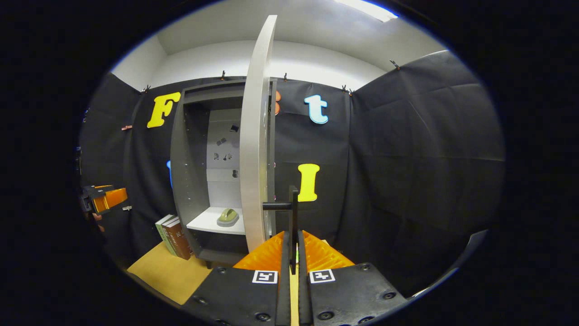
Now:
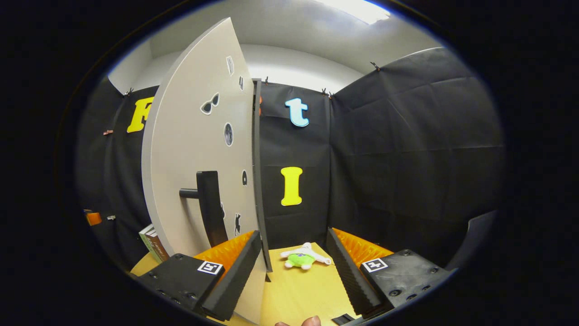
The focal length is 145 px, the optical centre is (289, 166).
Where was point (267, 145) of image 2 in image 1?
[284, 141]
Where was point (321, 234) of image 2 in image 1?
[333, 232]
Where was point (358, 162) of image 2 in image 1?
[375, 163]
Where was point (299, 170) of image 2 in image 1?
[316, 167]
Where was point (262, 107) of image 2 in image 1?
[280, 105]
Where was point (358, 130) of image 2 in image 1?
[377, 130]
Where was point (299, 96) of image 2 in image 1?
[318, 93]
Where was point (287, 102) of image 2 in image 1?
[306, 99]
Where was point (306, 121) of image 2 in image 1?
[325, 118]
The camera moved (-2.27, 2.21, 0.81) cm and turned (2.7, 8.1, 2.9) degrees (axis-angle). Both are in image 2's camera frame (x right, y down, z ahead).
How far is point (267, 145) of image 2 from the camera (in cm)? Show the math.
Same point in image 1: (284, 141)
Lens distortion: small
Without the rotation = (284, 141) rotated by (-2.7, -8.1, -2.9) degrees = (262, 148)
Parallax in x = 262 - 267 = -5 px, too small to triangulate
Depth ≈ 101.1 cm
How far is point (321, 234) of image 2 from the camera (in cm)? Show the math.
Same point in image 1: (333, 232)
Lens distortion: too large to triangulate
Depth ≈ 122.3 cm
